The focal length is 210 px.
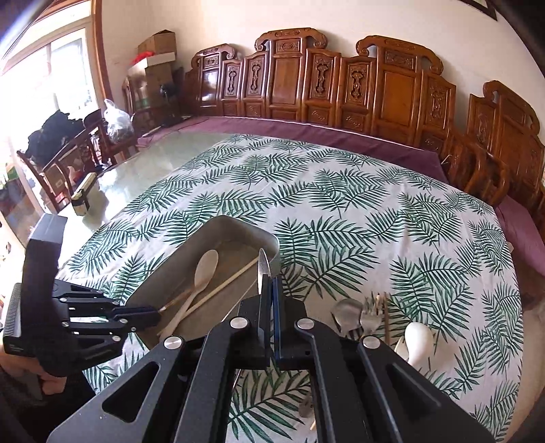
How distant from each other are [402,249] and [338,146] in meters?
0.72

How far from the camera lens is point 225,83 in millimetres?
1321

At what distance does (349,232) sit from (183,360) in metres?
0.33

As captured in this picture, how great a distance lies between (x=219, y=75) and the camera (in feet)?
4.29

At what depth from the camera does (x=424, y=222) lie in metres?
0.35

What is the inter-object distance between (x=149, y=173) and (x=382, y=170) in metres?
0.69

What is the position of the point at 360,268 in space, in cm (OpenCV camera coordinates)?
(13.3, 5.6, 29.0)

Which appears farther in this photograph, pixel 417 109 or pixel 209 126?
pixel 209 126

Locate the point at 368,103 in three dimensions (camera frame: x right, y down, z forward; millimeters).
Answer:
(547, -714, 934)

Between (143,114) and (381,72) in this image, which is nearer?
(381,72)

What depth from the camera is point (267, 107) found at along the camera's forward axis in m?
1.27

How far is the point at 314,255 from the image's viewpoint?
1.031 ft

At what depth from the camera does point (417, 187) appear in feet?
1.43

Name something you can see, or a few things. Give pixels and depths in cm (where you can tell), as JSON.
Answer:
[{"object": "small box", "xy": [83, 198]}, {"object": "white spoon", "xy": [417, 341], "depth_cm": 17.7}, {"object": "fork", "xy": [371, 314], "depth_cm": 23.6}, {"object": "metal spoon", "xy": [262, 266]}]

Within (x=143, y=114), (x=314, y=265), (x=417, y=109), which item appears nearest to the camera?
(x=314, y=265)

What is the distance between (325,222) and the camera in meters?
0.36

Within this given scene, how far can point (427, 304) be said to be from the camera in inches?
9.06

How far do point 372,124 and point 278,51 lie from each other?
0.78 meters
